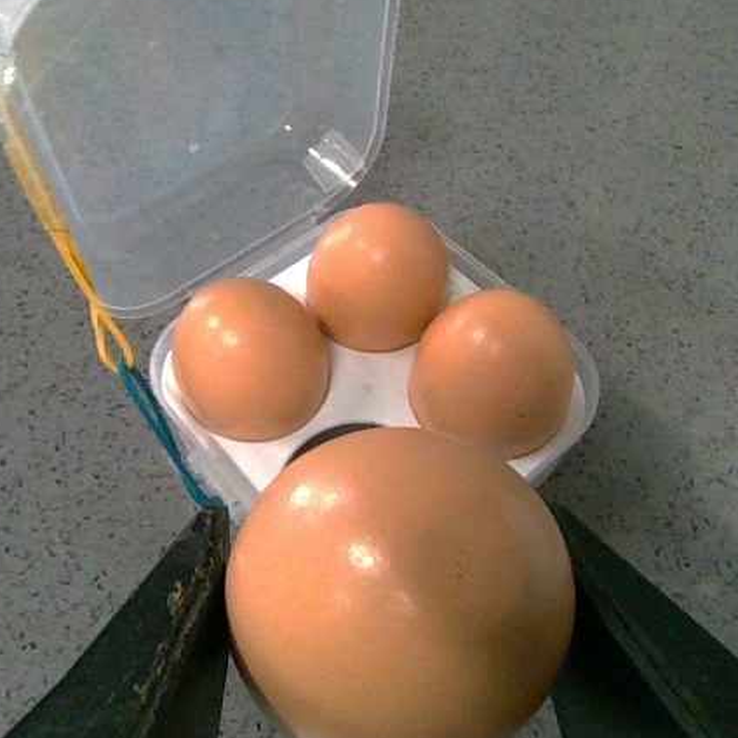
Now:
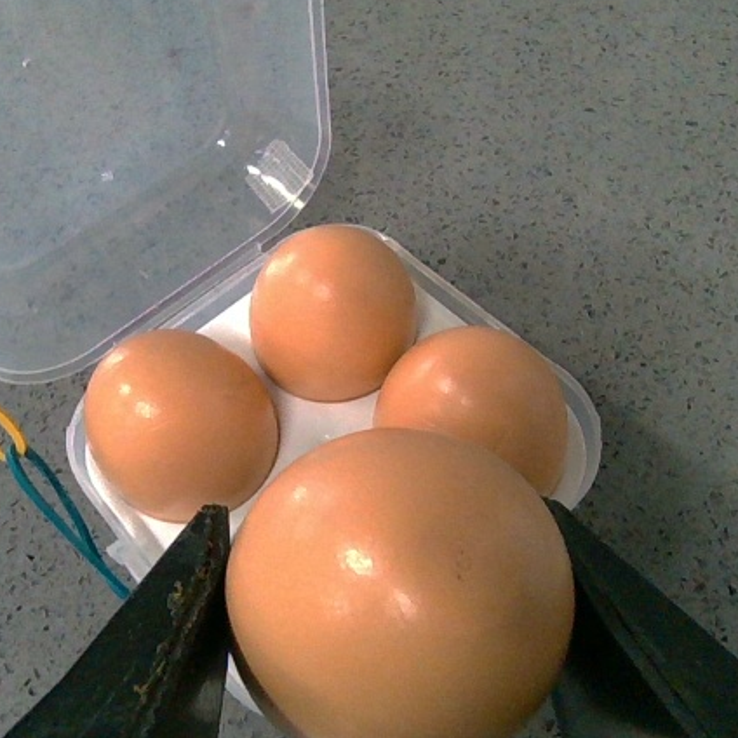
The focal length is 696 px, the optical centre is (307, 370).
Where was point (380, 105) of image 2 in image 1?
[406, 111]
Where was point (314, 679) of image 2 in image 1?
moved
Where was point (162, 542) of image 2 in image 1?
[231, 455]
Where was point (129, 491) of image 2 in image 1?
[202, 414]
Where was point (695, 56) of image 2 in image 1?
[683, 89]
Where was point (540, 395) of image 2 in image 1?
[553, 348]
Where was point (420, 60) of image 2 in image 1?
[442, 73]
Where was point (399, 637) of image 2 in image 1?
moved
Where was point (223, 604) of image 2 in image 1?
on the gripper
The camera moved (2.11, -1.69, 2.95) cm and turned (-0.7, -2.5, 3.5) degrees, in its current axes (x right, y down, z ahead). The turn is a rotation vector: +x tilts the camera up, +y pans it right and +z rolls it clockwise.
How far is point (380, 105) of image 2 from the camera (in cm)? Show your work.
In image 1: (406, 111)
Lens distortion: small
Corrected for the turn = (406, 111) rotated by (0.7, 2.5, -3.5) degrees = (421, 93)
Shift in x = 421 - 380 = 41 px
Pixels from centre = 421 - 307 = 114 px
Depth = (focal length * move right - pixels from centre * move ahead) / shift = (696 * 2.11 - 114 * 2.95) / 41 = (1468.56 - 336.3) / 41 = 1132.26 / 41 = 27.6 cm
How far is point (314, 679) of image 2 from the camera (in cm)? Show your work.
In image 1: it moved, so can't triangulate
Depth by eye: about 7.6 cm
